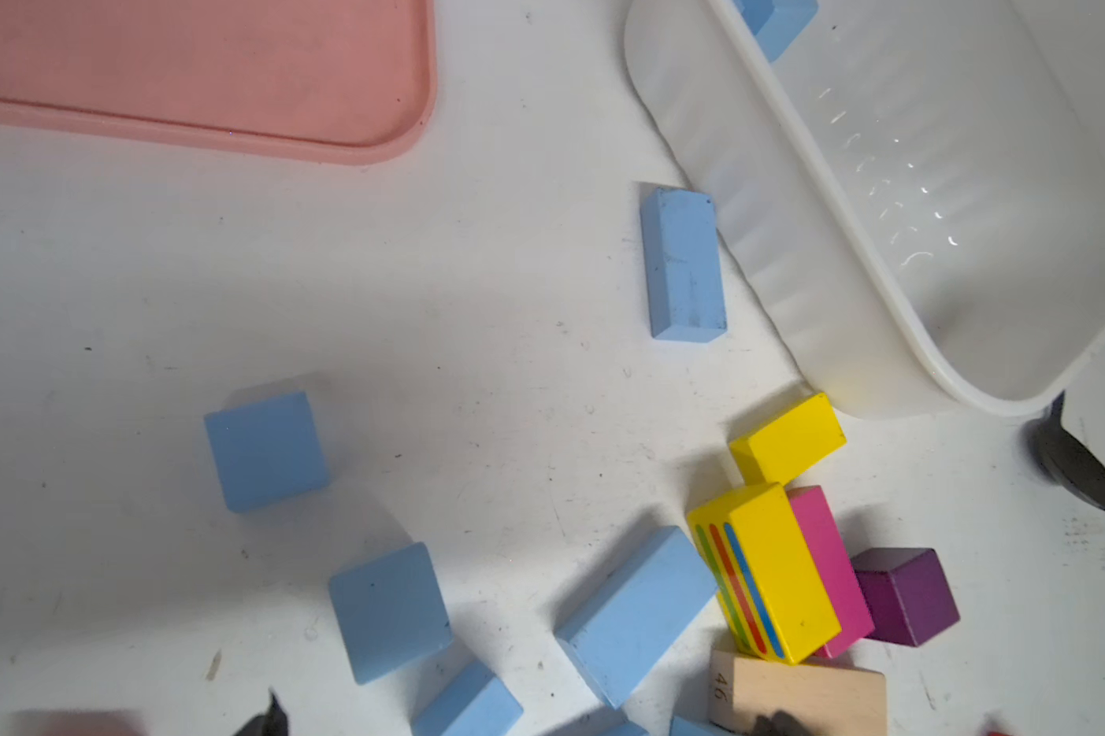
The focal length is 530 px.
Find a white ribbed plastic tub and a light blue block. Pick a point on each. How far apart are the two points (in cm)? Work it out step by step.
White ribbed plastic tub: pixel (895, 160), depth ≈ 30.0 cm
Light blue block: pixel (658, 589), depth ≈ 19.5 cm
Difference in the image plane ≈ 25.7 cm
Depth difference = 30.0 - 19.5 = 10.5 cm
Straight-line distance = sqrt(difference in the image plane^2 + depth difference^2) = sqrt(25.7^2 + 10.5^2) = 27.8 cm
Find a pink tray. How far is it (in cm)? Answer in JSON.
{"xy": [276, 64], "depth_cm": 20.1}
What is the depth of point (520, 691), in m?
0.189
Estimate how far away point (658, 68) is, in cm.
23.3
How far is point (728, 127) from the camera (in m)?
0.219
